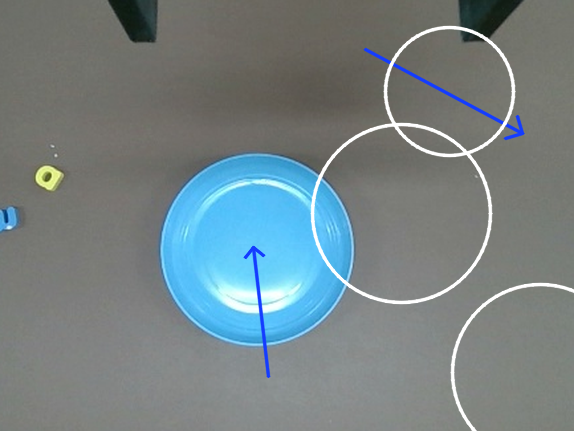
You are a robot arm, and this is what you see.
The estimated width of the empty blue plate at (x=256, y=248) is 8 inches.
